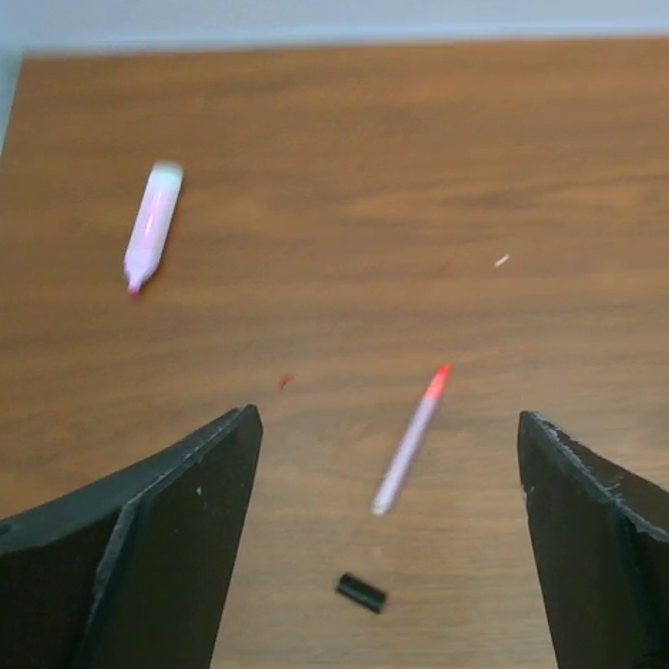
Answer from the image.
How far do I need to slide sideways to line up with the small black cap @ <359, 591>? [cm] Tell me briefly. 2.7 cm left.
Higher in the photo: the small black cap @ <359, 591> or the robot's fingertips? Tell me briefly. In the photo, the robot's fingertips appear higher than the small black cap @ <359, 591>.
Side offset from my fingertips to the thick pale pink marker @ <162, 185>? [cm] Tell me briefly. 18.1 cm left, roughly.
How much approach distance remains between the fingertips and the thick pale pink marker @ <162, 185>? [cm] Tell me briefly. 27.7 cm ahead.
